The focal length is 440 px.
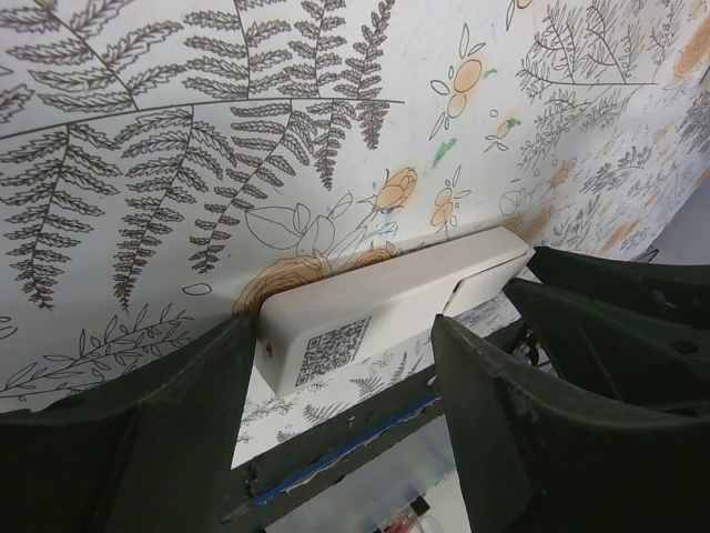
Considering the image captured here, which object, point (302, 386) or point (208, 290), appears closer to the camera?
point (208, 290)

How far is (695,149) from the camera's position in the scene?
413 millimetres

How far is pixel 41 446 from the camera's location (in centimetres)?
4.7

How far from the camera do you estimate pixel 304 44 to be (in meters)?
0.101

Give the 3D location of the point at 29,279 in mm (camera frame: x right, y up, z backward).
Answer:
(-70, -2, -95)

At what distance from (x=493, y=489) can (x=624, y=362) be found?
162mm

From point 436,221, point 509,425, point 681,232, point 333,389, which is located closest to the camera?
point 509,425

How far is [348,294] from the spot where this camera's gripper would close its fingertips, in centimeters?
1.1

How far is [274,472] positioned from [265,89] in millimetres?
233

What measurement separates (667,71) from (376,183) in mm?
220

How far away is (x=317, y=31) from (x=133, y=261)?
0.234ft

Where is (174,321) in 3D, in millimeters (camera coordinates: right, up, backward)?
(-51, -15, -130)

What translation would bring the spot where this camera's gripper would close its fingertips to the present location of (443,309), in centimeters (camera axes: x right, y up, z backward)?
(4.5, 0.0, -4.9)

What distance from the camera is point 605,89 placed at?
0.698 ft

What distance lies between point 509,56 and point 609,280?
140mm

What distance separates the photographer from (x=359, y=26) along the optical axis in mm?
106

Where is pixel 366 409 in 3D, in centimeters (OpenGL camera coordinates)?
(1.4, -9.4, -29.7)

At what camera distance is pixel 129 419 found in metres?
0.065

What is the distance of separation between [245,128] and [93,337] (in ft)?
0.224

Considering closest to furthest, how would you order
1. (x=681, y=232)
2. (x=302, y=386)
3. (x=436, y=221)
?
(x=302, y=386)
(x=436, y=221)
(x=681, y=232)

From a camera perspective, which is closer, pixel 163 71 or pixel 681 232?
pixel 163 71

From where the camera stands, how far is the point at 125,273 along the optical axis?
0.358 feet

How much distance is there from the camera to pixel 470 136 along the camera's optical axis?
0.166m

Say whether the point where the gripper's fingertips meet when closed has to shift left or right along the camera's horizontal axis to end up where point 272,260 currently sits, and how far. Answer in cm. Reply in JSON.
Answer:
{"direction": "left", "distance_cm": 2.2}

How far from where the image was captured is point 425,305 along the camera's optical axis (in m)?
0.183

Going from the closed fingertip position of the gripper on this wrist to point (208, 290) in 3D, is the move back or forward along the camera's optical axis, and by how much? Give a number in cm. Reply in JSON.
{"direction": "back", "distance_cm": 1.9}

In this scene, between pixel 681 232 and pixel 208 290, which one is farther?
pixel 681 232
